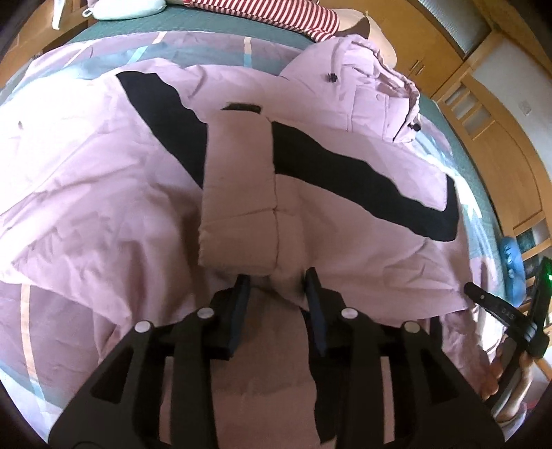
depth at the point at [236, 321] - 80 millimetres
depth at the point at [433, 128] - 656 millimetres
depth at the point at [198, 383] - 45 millimetres
depth at the point at [207, 60] - 286 millimetres
depth at the point at [208, 228] - 110 millimetres
depth at the point at [166, 210] - 134 millimetres
depth reading for the point at [249, 389] - 98 millimetres
